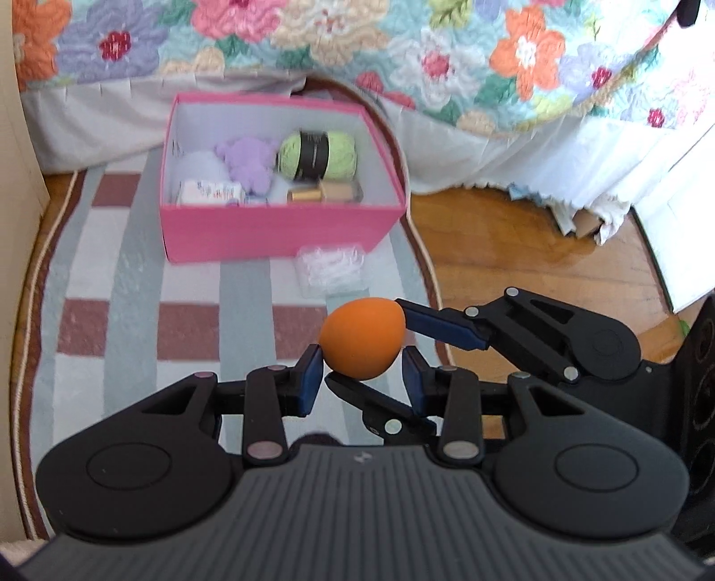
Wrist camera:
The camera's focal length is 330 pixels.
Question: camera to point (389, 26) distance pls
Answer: About 345 mm

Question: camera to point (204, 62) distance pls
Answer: About 376 mm

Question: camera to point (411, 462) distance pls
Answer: About 56 mm

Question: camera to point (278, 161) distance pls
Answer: About 471 mm

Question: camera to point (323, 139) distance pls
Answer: About 451 mm

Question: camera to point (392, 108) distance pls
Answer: About 475 mm

